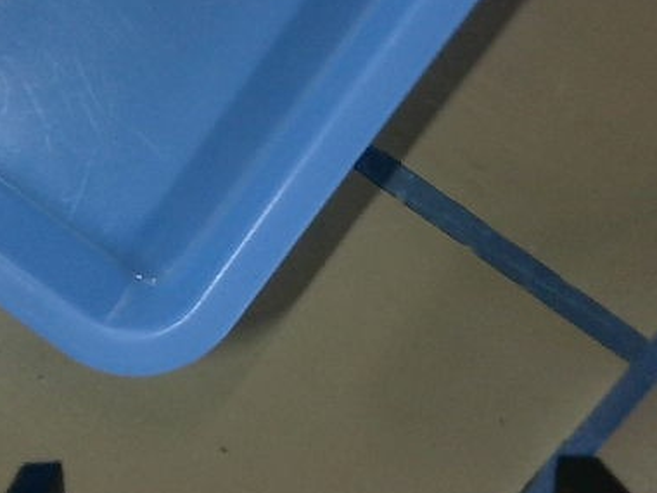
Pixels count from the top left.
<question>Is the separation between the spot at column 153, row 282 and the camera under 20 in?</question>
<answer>Yes.</answer>
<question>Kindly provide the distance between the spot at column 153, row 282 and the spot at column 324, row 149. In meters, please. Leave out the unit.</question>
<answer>0.082</answer>
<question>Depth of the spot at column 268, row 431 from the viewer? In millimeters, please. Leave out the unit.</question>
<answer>289</answer>
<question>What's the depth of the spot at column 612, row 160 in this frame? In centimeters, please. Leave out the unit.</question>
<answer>27.3</answer>
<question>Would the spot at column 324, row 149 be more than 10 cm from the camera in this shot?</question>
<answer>Yes.</answer>
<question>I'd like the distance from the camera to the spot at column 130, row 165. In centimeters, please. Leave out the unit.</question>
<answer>27.0</answer>
